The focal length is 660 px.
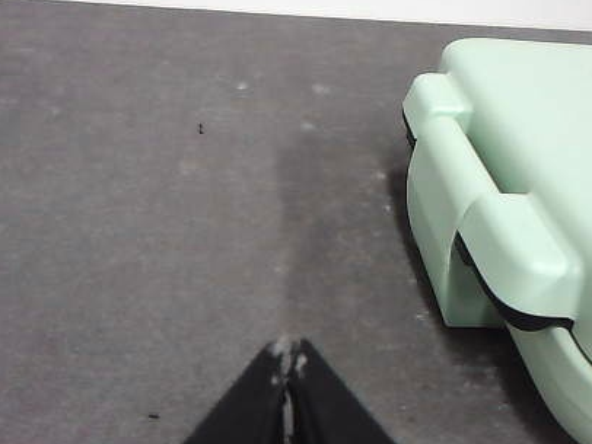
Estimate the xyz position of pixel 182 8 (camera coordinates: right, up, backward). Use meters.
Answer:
(-0.117, 0.222, -0.678)

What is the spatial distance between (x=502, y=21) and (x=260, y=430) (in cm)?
71.8

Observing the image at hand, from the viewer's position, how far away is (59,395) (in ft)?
0.845

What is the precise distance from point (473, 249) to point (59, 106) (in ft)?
1.078

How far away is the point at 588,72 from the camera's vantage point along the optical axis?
351 mm

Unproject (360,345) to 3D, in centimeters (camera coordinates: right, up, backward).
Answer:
(2.9, -5.5, -29.4)

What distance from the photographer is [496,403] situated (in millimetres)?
273

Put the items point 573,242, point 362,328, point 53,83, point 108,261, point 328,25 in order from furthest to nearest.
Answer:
point 328,25 > point 53,83 > point 108,261 > point 362,328 > point 573,242

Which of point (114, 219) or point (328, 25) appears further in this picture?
point (328, 25)

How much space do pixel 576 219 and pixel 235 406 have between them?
0.179 metres

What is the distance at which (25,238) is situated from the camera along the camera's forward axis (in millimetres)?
337

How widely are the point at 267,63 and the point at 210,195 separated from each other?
22.1 centimetres

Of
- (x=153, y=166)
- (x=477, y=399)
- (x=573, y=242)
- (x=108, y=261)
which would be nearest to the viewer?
(x=573, y=242)

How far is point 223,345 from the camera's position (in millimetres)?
287

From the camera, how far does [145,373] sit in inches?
10.65

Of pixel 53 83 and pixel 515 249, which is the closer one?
pixel 515 249

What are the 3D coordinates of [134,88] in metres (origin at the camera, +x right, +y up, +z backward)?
(-0.123, 0.102, -0.501)

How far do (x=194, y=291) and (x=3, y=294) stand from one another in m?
0.085

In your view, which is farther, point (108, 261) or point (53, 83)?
point (53, 83)

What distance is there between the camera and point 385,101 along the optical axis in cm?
52.0

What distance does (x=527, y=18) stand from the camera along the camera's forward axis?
72.1cm

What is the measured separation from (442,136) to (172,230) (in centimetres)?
14.8

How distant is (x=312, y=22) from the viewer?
67.2cm
